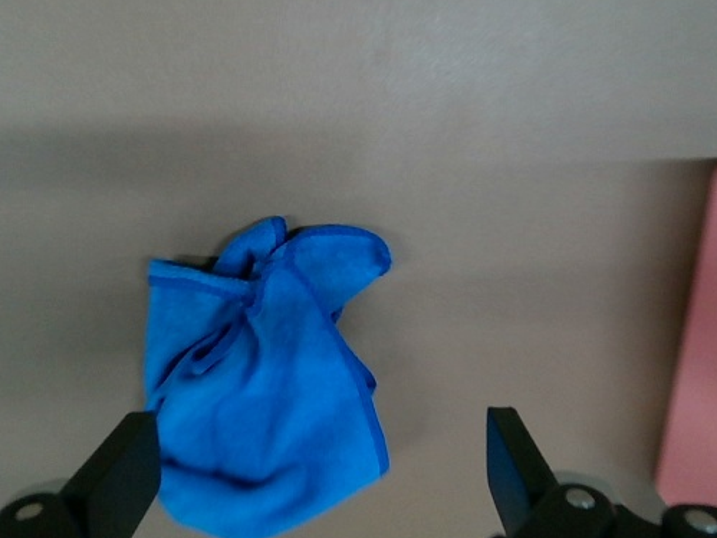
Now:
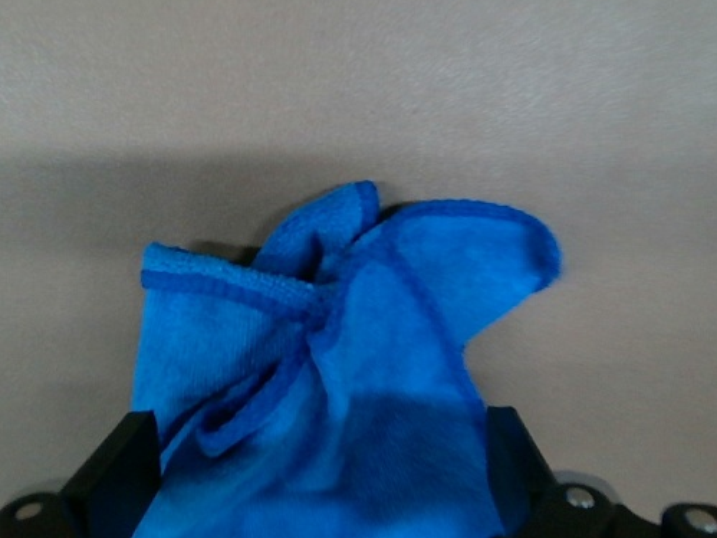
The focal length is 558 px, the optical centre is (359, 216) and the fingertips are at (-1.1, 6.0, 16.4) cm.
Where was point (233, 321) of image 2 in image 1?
[204, 302]
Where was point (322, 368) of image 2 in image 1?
[254, 325]
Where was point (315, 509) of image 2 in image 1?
[257, 405]
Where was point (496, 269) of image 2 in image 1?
[355, 264]
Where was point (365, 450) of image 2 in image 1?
[282, 370]
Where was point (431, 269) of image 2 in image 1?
[317, 266]
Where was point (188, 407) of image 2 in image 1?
[183, 350]
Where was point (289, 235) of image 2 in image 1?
[234, 251]
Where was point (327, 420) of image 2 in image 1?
[260, 353]
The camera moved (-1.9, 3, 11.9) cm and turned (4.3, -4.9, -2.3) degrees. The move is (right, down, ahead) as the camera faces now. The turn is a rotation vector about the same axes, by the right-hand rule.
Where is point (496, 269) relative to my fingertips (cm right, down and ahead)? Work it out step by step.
In image 1: (355, 264)
Lens distortion: small
Corrected for the turn = (355, 264) rotated by (-4.3, 4.9, 2.3) degrees = (400, 308)
Parallax in x = 400 - 496 = -96 px
Pixels from centre = 400 - 359 = 41 px
Depth = (focal length * move right - pixels from centre * move ahead) / parallax = (558 * (-1.9) - 41 * 11.9) / (-96) = (-1060.2 - 487.9) / (-96) = -1548.1 / (-96) = 16.1 cm
Right of the camera = (x - centre x) * depth / focal length = (496 - 359) * 16.1 / 558 = 4.0 cm
Down from the camera = (y - centre y) * depth / focal length = (269 - 216) * 16.1 / 558 = 1.5 cm
From the fingertips = (right, down, depth) - fingertips = (4.0, 1.5, 16.1) - (-1.1, 6.0, 16.4) = (5.1, -4.5, -0.3) cm
Would the fingertips close on that exact spot? no
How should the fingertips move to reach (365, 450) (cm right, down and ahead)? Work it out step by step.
In image 1: (282, 370)
Lens distortion: small
Corrected for the turn = (282, 370) rotated by (-4.3, 4.9, 2.3) degrees = (322, 412)
Parallax in x = 322 - 365 = -43 px
Pixels from centre = 322 - 359 = -37 px
Depth = (focal length * move right - pixels from centre * move ahead) / parallax = (558 * (-1.9) - (-37) * 11.9) / (-43) = (-1060.2 - (-440.3)) / (-43) = -619.9 / (-43) = 14.4 cm
Right of the camera = (x - centre x) * depth / focal length = (365 - 359) * 14.4 / 558 = 0.2 cm
Down from the camera = (y - centre y) * depth / focal length = (450 - 216) * 14.4 / 558 = 6.0 cm
From the fingertips = (right, down, depth) - fingertips = (0.2, 6.0, 14.4) - (-1.1, 6.0, 16.4) = (1.3, 0.0, -2.0) cm
Would the fingertips close on that exact spot? yes
